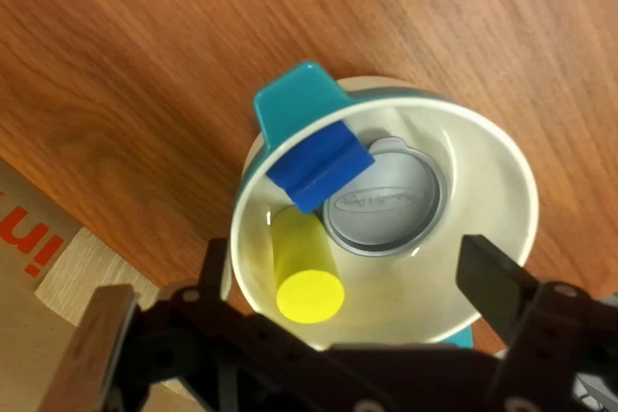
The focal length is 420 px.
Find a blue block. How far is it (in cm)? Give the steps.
Position in the image: (329, 156)
Edge pixels: (286, 192), (356, 137)
Apparent span = √((356 - 286)² + (192 - 137)²) = 89 px
Real span ≈ 3.7 cm
Depth = focal length × real span / apparent span = 420 × 3.7 / 89 = 17.5 cm
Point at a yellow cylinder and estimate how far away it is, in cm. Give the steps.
Position in the image: (309, 297)
Edge pixels: (274, 267), (334, 262)
Apparent span = √((334 - 274)² + (267 - 262)²) = 60 px
Real span ≈ 2.7 cm
Depth = focal length × real span / apparent span = 420 × 2.7 / 60 = 18.9 cm
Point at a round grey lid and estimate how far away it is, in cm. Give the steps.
Position in the image: (383, 211)
Edge pixels: (349, 251), (426, 156)
Apparent span = √((426 - 349)² + (251 - 156)²) = 122 px
Real span ≈ 6.3 cm
Depth = focal length × real span / apparent span = 420 × 6.3 / 122 = 21.7 cm
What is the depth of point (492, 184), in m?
0.187
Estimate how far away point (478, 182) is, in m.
0.195
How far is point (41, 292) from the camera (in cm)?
22.9
